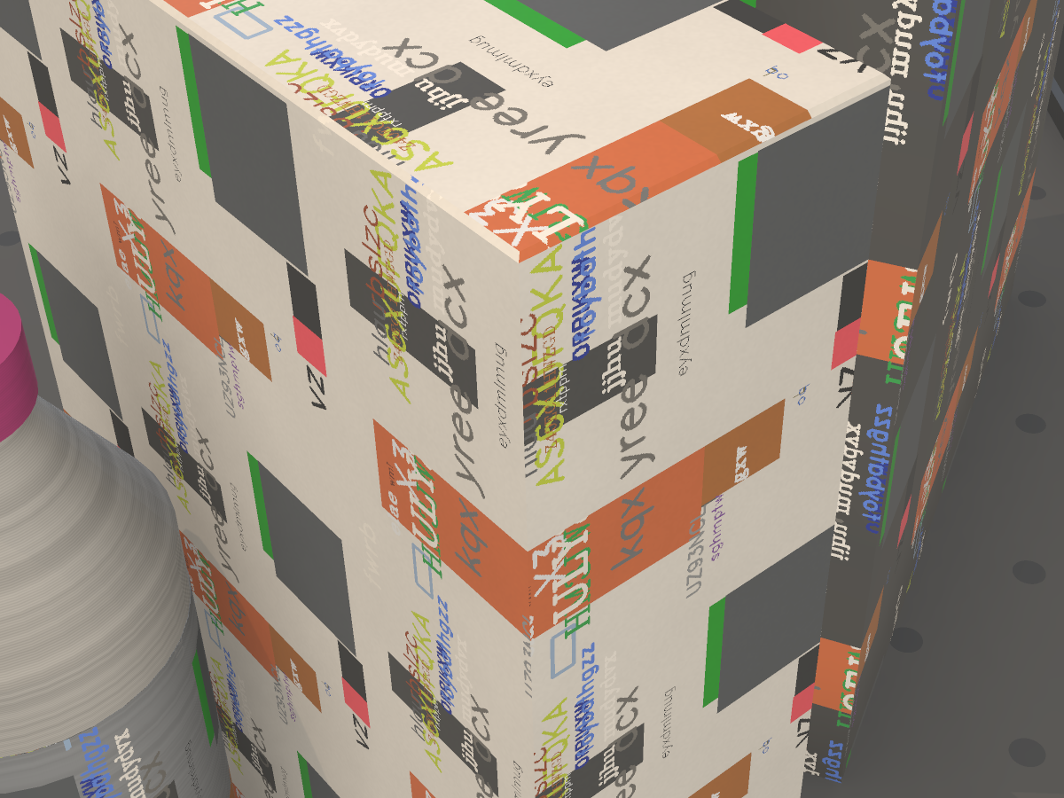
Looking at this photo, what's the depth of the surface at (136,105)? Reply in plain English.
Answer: The surface at (136,105) appears at a camera distance of 0.263 m.
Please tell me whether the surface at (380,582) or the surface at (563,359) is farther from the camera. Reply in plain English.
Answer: Between the surface at (380,582) and the surface at (563,359), the one lying at greater depth is the surface at (380,582).
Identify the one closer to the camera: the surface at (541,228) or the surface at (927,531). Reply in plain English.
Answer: Between the surface at (541,228) and the surface at (927,531), the one closer to the camera is the surface at (541,228).
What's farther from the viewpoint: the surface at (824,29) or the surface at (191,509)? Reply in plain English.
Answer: Measured from the camera, the farther of the surface at (824,29) and the surface at (191,509) is the surface at (191,509).
